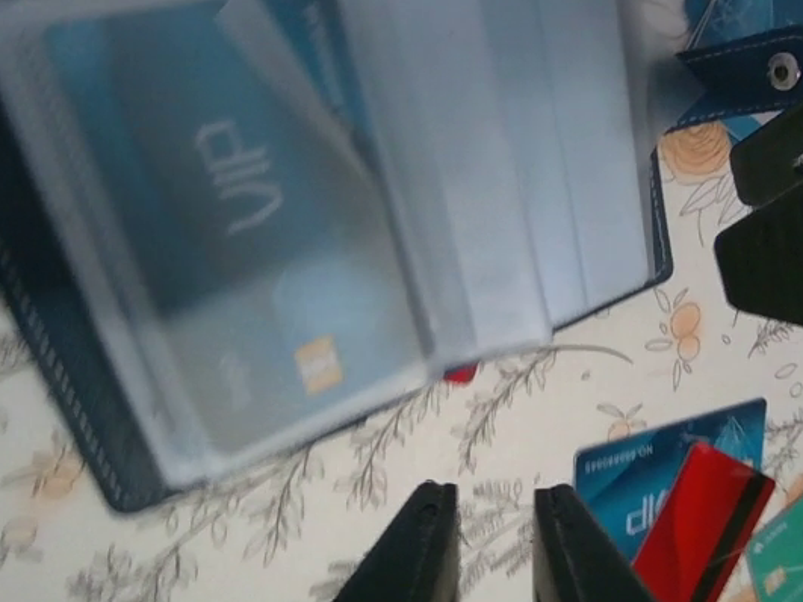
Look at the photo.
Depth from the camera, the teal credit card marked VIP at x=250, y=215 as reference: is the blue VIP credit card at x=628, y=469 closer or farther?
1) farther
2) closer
1
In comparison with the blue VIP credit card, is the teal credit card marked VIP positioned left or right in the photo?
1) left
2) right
1
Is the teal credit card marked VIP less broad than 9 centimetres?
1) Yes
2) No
1
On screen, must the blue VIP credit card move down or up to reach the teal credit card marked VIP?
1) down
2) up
2
